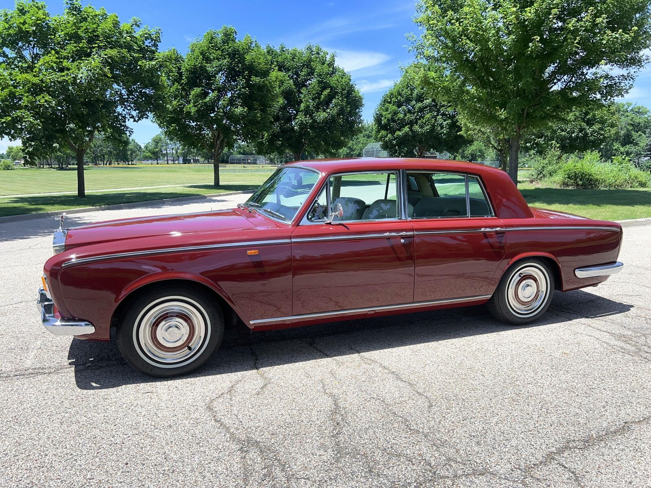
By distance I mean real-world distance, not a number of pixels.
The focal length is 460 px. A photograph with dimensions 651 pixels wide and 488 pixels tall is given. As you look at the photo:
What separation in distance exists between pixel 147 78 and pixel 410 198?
62.3ft

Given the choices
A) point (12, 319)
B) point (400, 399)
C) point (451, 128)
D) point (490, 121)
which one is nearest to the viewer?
point (400, 399)

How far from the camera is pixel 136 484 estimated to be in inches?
90.6

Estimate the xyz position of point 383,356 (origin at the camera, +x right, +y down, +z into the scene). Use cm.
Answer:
(48, 94, 386)

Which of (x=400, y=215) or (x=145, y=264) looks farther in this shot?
(x=400, y=215)

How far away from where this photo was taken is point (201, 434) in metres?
2.73

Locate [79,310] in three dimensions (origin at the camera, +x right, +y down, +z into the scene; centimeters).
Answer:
(-173, 47, 321)

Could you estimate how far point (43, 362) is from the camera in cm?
368

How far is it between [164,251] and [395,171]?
82.4 inches

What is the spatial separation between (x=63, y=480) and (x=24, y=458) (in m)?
0.36

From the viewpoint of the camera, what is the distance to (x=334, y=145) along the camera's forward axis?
38188mm

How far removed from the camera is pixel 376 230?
3.84m

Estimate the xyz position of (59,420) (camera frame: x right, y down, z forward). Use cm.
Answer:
(-166, 110, 287)

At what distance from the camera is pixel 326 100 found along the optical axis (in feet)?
117

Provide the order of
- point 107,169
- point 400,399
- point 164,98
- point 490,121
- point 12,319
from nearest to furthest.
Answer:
point 400,399, point 12,319, point 490,121, point 164,98, point 107,169

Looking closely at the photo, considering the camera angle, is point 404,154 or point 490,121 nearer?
point 490,121

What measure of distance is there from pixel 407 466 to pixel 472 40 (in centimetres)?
1659

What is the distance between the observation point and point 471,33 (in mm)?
15797

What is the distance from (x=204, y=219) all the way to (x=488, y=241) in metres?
2.59

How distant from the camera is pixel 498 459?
8.26 feet

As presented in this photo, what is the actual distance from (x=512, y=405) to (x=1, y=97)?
726 inches

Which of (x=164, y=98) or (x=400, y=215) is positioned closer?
(x=400, y=215)

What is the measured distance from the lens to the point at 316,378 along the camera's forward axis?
3.44 m
